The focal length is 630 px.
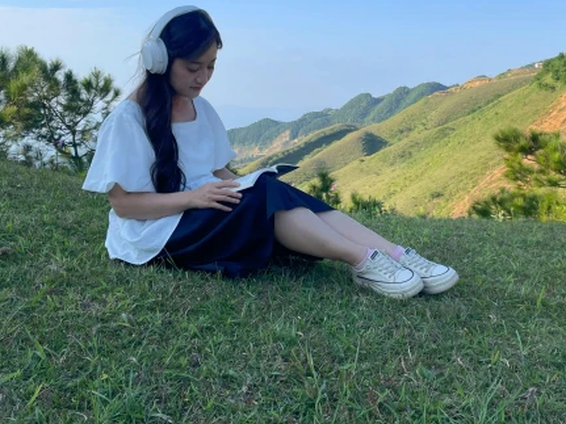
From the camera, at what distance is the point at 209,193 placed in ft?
7.87

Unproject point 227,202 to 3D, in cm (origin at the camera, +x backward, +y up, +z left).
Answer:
(-243, 4, 21)

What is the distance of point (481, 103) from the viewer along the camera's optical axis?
6574 cm

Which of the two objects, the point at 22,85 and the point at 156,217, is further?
the point at 22,85

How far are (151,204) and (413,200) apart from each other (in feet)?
125

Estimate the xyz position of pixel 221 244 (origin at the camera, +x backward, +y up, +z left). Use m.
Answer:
(-2.53, -0.13, 0.24)

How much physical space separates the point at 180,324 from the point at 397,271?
34.3 inches

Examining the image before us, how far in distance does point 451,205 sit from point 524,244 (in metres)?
32.2

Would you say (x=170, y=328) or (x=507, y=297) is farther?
(x=507, y=297)

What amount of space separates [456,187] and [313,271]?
3731cm

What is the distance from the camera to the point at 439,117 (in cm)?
6598

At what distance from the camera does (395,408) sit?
5.55 feet

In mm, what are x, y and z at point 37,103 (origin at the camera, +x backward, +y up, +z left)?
(-10115, 1736, 3883)

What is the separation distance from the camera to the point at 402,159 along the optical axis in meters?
53.5

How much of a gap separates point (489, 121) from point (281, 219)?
5108 centimetres

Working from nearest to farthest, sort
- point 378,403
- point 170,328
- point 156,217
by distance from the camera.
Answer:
point 378,403
point 170,328
point 156,217

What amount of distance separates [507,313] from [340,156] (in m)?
65.8

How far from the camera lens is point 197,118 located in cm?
281

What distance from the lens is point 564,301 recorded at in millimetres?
2638

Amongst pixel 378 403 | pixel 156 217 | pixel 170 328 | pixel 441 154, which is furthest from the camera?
pixel 441 154

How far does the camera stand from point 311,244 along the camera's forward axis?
245 cm

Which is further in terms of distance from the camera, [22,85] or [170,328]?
[22,85]

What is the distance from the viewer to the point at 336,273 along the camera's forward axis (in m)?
2.83
